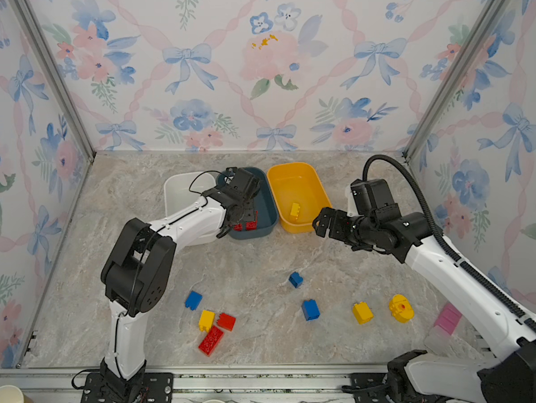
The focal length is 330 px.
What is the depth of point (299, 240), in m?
1.01
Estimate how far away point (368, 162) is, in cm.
68.7
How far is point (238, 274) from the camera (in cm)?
93.6
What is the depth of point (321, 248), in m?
0.99
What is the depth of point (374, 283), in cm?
92.1
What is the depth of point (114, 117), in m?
1.15
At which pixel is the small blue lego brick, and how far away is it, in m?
(295, 278), 0.898 m
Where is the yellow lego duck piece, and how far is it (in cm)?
(398, 304), 85.3 cm
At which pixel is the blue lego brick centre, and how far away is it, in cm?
(310, 309), 85.3 cm
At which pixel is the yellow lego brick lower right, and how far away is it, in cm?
(362, 311), 84.6 cm
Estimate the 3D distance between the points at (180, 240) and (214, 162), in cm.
67.0
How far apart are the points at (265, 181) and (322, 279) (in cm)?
34.0
